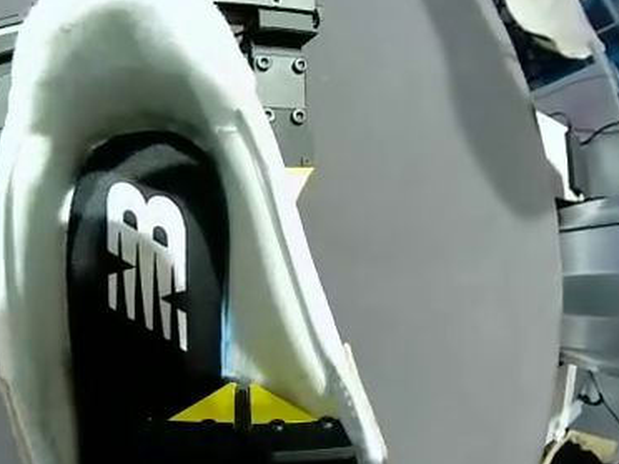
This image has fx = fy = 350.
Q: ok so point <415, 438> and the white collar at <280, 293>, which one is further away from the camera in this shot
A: point <415, 438>
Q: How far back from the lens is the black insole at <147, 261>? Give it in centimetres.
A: 10.8 cm
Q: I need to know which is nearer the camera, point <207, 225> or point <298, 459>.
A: point <298, 459>
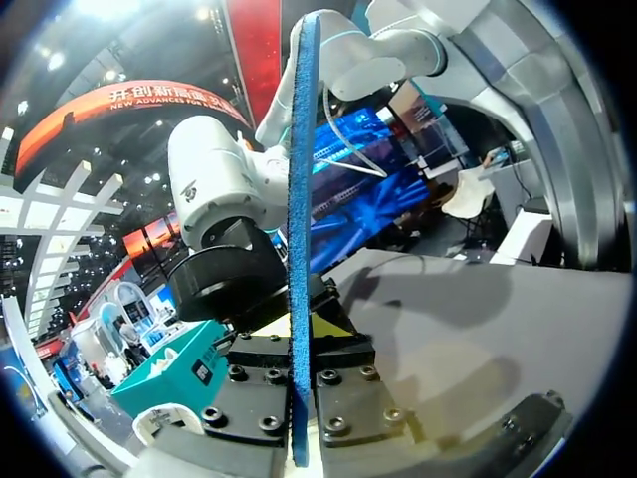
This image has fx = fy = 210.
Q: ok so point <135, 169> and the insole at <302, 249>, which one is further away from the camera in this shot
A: point <135, 169>
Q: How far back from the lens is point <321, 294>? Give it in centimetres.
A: 15.1 cm
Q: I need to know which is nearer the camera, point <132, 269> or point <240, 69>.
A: point <240, 69>
